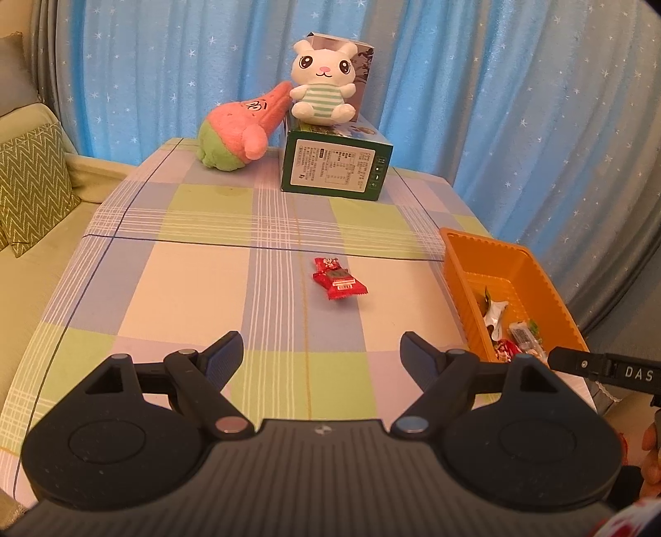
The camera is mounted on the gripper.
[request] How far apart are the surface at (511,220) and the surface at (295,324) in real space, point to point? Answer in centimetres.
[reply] 92.4 cm
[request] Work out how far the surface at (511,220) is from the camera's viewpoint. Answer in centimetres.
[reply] 92.9 cm
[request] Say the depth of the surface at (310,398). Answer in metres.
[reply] 0.290 m
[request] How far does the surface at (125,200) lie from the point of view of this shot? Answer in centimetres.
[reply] 46.5 cm
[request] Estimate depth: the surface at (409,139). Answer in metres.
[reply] 0.874 m
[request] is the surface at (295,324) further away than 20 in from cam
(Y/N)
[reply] N
